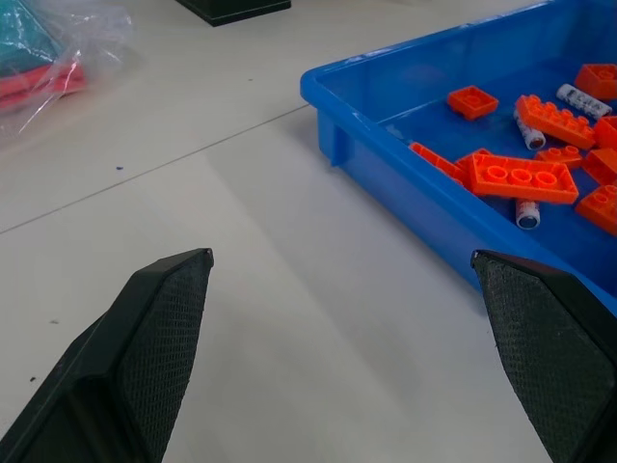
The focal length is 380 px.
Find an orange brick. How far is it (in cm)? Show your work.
Position in the image: (543, 116)
Opposite edges: (516, 103), (594, 138)
Size in the image = √((594 - 516)² + (138 - 103)²) = 85 px
True size ≈ 6.1 cm
Distance from the camera = focal length · true size / size in the image = 380 · 6.1 / 85 = 27.3 cm
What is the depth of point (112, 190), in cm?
26.0
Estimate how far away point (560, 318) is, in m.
0.068
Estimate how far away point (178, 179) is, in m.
0.267
